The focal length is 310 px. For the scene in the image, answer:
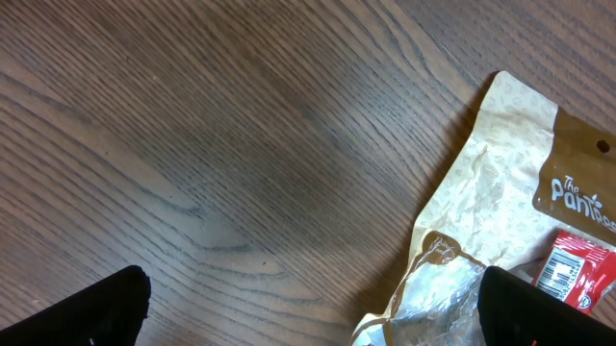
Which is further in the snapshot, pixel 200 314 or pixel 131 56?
pixel 200 314

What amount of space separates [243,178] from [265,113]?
4.1 cm

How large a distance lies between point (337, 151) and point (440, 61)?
0.077 metres

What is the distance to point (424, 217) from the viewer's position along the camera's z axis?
0.192 meters

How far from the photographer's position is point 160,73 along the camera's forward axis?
0.568 feet

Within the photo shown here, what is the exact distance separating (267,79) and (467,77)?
0.373ft

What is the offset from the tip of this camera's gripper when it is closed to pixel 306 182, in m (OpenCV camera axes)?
(0.000, -0.029, 0.095)

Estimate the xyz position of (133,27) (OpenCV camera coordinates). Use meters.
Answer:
(-0.095, -0.079, 0.167)

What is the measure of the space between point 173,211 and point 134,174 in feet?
0.105

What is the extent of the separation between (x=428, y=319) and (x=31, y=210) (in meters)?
0.260

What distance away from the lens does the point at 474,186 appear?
0.577ft

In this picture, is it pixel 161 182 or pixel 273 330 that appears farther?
pixel 273 330

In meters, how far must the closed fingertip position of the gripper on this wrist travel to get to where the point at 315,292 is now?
0.122

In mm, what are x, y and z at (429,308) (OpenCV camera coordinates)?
(78, 87, 200)

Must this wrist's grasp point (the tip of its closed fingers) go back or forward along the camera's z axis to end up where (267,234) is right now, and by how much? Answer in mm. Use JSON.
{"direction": "forward", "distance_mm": 102}

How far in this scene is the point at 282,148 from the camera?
18.5 centimetres

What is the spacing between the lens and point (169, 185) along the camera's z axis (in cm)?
18.9

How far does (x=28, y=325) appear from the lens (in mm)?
62

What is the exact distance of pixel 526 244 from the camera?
17.4 cm

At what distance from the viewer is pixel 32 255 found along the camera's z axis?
0.198 meters

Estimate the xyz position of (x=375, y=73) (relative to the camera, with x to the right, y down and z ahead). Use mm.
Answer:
(38, -57, 176)

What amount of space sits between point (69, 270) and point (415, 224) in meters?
0.224

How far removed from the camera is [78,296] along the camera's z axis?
7.2 cm

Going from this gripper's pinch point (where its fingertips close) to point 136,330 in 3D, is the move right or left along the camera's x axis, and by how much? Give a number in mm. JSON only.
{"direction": "left", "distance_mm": 49}
